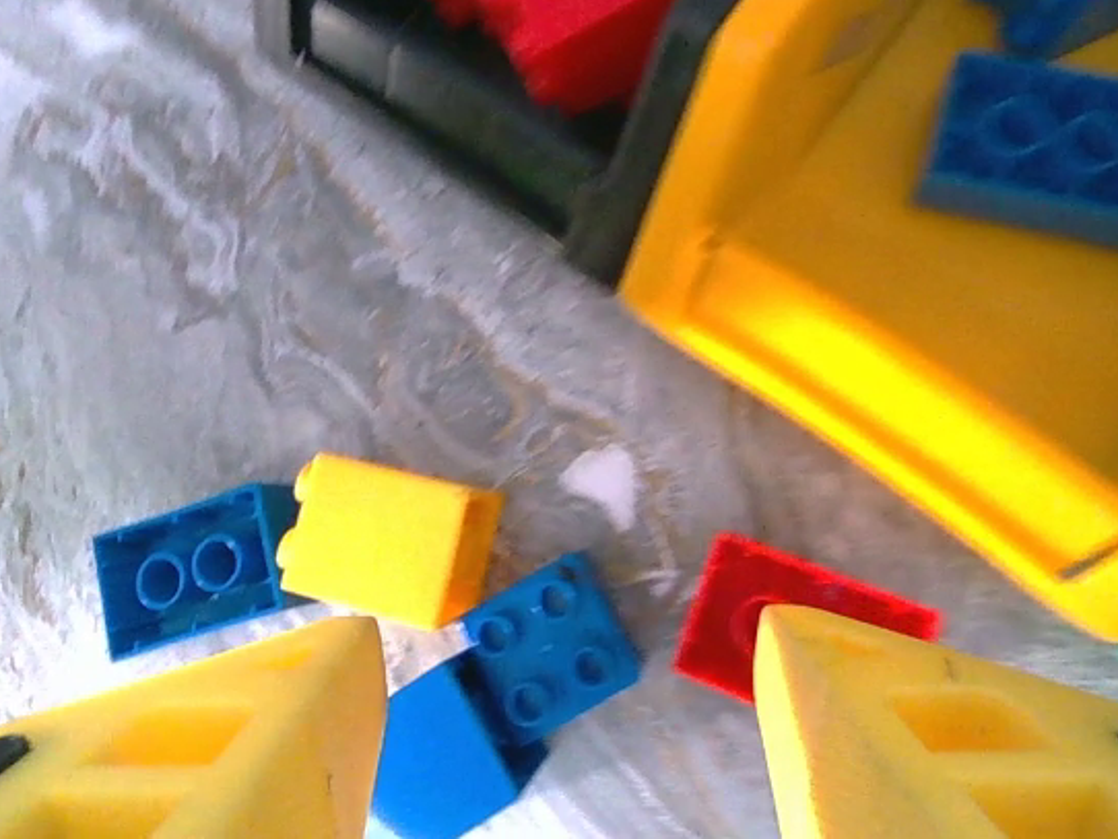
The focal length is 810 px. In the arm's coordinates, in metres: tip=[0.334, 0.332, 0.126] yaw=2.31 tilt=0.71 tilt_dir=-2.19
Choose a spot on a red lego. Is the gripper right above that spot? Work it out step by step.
Red lego: at (727, 609)
Going straight down, the gripper lands at: (652, 595)
Error right in the picture ≈ 0.018 m
Error up in the picture ≈ -0.001 m
Picture right, in the arm's axes = (cos(yaw), sin(yaw)) = (cos(2.31), sin(2.31)) = (-0.674, 0.739)
Picture up, in the arm's axes = (-sin(yaw), cos(yaw)) = (-0.739, -0.674)
Move = error right · picture right + error up · picture up = 0.018 · (-0.674, 0.739) + (-0.001) · (-0.739, -0.674) = (-0.011, 0.014) m
Target = tip + move = (0.334, 0.332) + (-0.011, 0.014) = (0.323, 0.346) m
Length of the move = √((-0.011)² + 0.014²) = 0.018 m
Lined up (within 0.02 m)? 0.018 < 0.02, so yes
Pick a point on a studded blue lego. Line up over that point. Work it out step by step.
Studded blue lego: at (549, 644)
Going straight down, the gripper lands at: (652, 595)
Error right in the picture ≈ -0.022 m
Error up in the picture ≈ -0.009 m
Picture right, in the arm's axes = (cos(yaw), sin(yaw)) = (cos(2.31), sin(2.31)) = (-0.674, 0.739)
Picture up, in the arm's axes = (-sin(yaw), cos(yaw)) = (-0.739, -0.674)
Move = error right · picture right + error up · picture up = -0.022 · (-0.674, 0.739) + (-0.009) · (-0.739, -0.674) = (0.021, -0.010) m
Target = tip + move = (0.334, 0.332) + (0.021, -0.010) = (0.355, 0.322) m
Length of the move = √(0.021² + (-0.010)²) = 0.023 m
Lined up before the move (within 0.02 m)? 0.023 ≥ 0.02, so no
